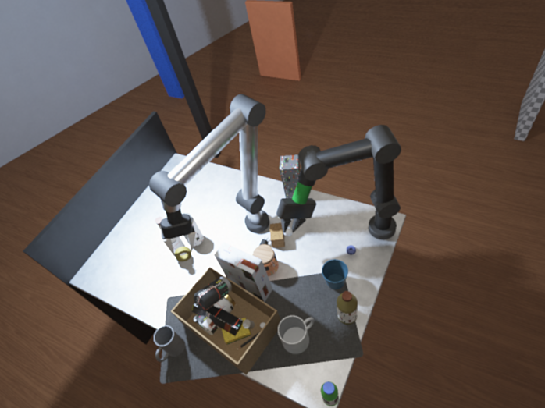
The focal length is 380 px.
[request] Which one is more in the foreground, the bottle at column 347, row 307 or the jar at column 267, row 258?
A) the bottle B) the jar
[reply] A
[request] Depth reading at the box at column 244, row 270?
A) 120cm B) 210cm
[reply] A
[request] Pixel column 228, row 378 and pixel column 201, row 126: how much farther off is the second one?
A) 45cm B) 145cm C) 81cm D) 25cm
[reply] C
[request] What depth does the camera see pixel column 175, row 313 at?
A) 127cm B) 249cm C) 65cm D) 33cm
[reply] A
[request] Could you work out the distance between the bottle at column 347, row 307 and the jar at column 267, row 258?
A) 33cm B) 21cm
[reply] A
